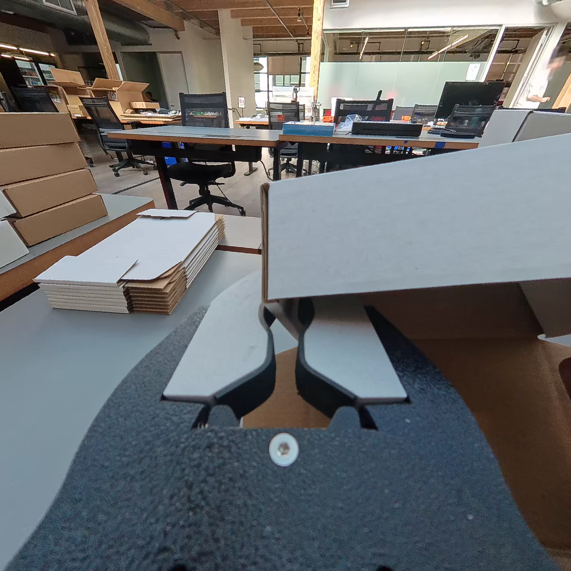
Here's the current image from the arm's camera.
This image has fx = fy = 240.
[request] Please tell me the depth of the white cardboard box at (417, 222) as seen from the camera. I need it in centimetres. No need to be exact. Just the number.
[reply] 8
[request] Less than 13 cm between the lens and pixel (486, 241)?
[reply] yes
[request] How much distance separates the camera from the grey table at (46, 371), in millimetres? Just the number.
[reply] 237
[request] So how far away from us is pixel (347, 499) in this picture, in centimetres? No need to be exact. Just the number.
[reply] 4
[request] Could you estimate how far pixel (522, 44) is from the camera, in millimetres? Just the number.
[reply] 4941
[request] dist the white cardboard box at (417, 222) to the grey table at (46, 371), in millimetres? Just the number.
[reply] 338
